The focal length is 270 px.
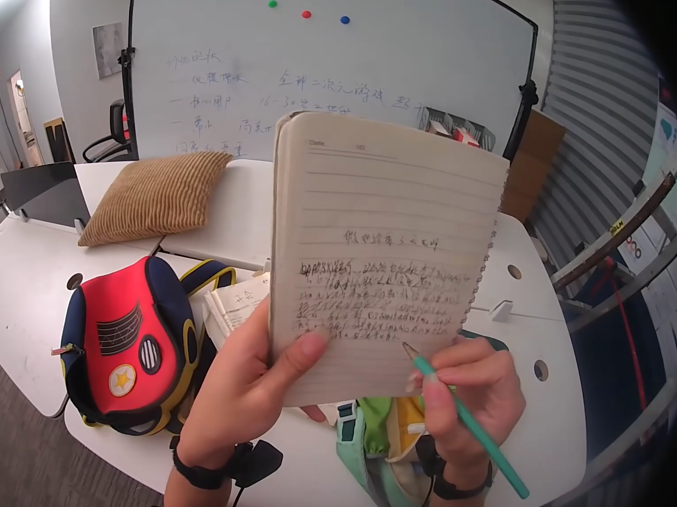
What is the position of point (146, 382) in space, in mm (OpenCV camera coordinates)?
(-280, 197, 298)

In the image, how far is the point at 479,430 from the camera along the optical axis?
0.134 m

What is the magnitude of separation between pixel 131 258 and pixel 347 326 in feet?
2.130

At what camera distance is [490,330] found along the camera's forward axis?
1.720 feet

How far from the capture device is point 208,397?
144mm

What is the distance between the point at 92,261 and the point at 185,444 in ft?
2.144

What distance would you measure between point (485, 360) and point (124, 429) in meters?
0.455

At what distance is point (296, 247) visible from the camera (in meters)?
0.137

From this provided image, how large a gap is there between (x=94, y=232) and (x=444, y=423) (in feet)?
2.646

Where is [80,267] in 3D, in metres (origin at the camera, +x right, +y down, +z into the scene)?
(-0.668, 0.033, 0.473)

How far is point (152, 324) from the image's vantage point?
0.325 metres

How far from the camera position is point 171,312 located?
0.346 meters

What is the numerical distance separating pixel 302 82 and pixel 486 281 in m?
0.789

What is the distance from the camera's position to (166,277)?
0.420 meters

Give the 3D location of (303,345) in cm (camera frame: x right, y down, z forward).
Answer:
(-2.1, 6.0, 16.9)

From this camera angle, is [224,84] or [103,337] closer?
[103,337]

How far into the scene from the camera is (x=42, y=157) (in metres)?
1.558

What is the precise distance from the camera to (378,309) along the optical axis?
0.174 m

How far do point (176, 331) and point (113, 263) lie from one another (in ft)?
1.327
